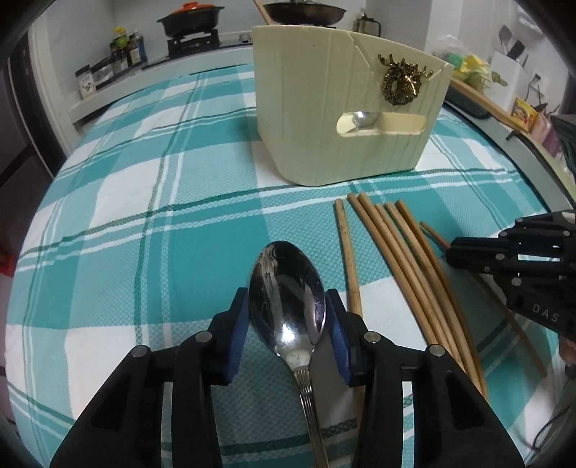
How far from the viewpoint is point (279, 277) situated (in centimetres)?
10.9

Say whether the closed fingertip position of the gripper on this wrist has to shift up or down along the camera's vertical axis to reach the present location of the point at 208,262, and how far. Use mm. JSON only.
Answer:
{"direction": "up", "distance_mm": 19}

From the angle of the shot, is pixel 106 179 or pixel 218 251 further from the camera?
pixel 106 179

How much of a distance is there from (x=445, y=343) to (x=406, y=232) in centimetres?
8.7

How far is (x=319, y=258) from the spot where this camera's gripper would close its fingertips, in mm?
33

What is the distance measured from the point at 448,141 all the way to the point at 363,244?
0.897 feet

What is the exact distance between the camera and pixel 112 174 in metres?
0.197

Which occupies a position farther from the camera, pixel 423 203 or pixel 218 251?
pixel 423 203

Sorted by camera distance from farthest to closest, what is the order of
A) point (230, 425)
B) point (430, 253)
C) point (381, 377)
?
point (430, 253), point (230, 425), point (381, 377)

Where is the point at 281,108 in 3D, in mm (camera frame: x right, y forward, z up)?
(-3, 137, 90)

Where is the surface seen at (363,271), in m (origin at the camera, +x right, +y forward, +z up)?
(0.050, 0.135, -0.021)

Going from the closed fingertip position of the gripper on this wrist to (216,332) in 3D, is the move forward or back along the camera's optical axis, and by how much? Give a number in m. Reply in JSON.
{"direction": "back", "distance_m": 0.048}

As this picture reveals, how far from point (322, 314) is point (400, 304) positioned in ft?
0.184

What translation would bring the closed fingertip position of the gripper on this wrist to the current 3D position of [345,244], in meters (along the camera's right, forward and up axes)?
(0.039, 0.014, 0.031)

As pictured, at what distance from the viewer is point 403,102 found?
0.124 metres

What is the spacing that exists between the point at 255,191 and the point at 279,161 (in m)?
0.033

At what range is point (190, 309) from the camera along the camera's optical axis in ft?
0.391

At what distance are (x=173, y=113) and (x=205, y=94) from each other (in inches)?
3.33

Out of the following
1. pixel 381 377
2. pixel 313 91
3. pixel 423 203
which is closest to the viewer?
pixel 381 377

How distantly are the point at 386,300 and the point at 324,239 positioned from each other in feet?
0.190

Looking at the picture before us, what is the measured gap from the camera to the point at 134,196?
17.3 cm

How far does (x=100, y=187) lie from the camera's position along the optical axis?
0.185m

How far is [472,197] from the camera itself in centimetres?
18.5

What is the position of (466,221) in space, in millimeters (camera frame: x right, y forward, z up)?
(176, 164, 17)

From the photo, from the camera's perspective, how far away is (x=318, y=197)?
17.2 centimetres

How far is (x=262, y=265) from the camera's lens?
0.115 m
